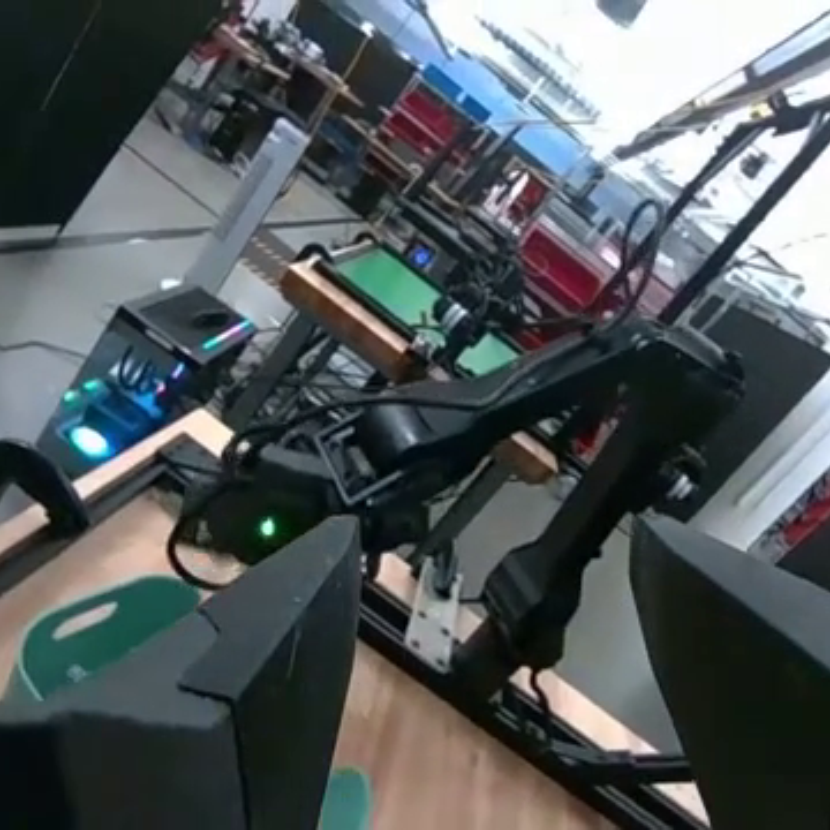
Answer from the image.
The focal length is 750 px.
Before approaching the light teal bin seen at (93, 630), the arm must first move 9 inches left and 9 inches down.
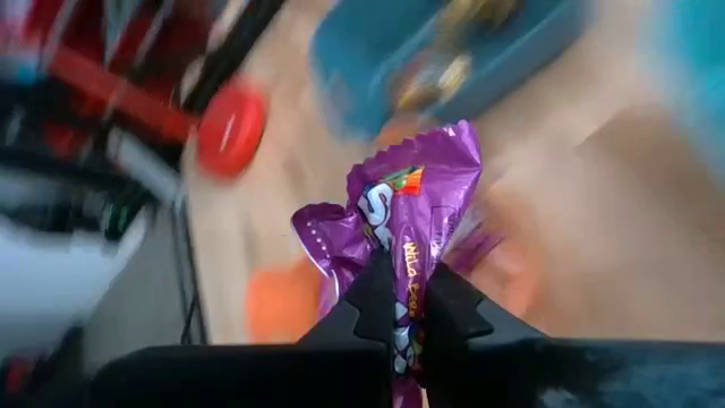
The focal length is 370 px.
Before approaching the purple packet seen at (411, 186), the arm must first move 0 inches right and 1 inch up.
